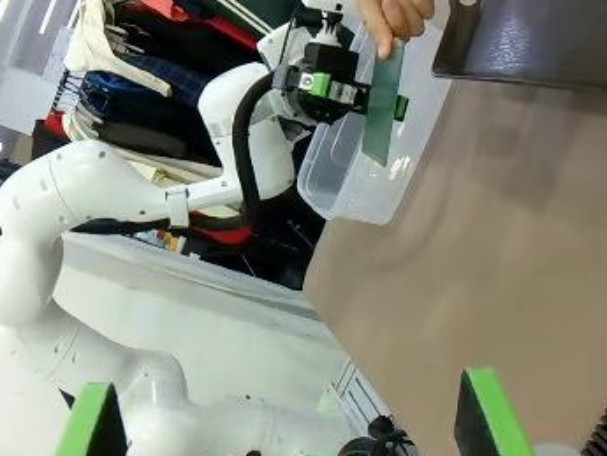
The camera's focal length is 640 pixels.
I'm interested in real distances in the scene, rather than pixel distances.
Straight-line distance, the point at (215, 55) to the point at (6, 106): 17.2 feet.
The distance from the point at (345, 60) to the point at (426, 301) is 1.0 feet.
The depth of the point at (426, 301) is 2.6 feet.
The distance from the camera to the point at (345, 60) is 2.4 feet.
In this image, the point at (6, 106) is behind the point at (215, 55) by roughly 14.0 feet.
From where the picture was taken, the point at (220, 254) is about 8.6 feet away.
